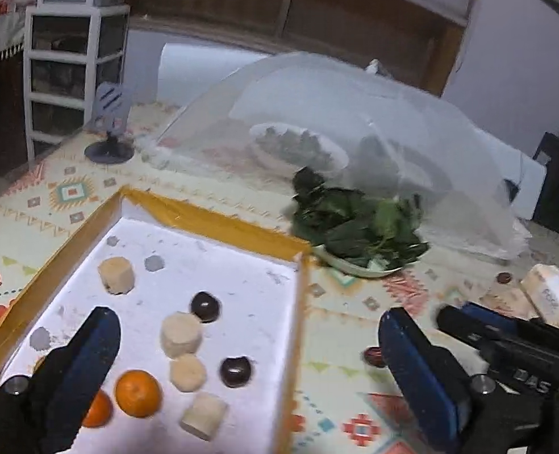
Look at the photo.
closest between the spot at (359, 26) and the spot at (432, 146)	the spot at (432, 146)
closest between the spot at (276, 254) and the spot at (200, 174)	the spot at (276, 254)
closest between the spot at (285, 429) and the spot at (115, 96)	the spot at (285, 429)
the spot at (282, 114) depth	58 cm
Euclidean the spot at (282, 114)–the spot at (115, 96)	28 cm
